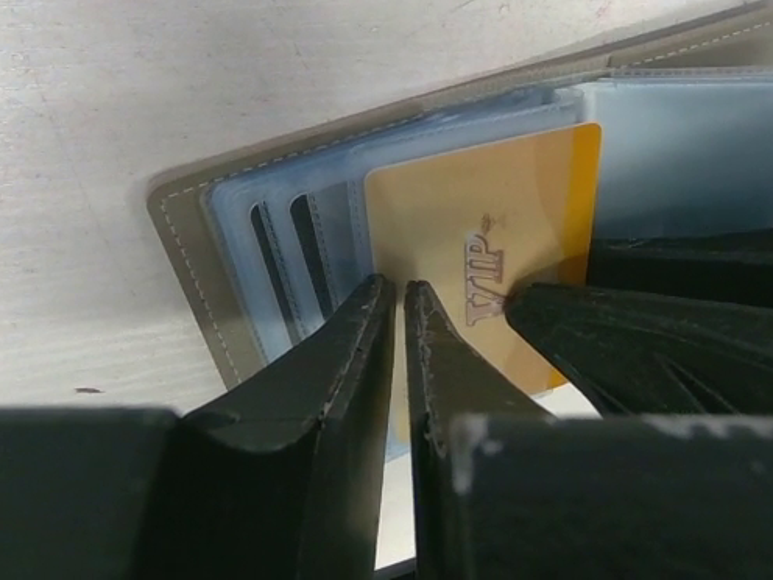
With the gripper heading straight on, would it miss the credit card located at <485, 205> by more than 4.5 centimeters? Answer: No.
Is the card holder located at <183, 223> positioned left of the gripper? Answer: Yes.
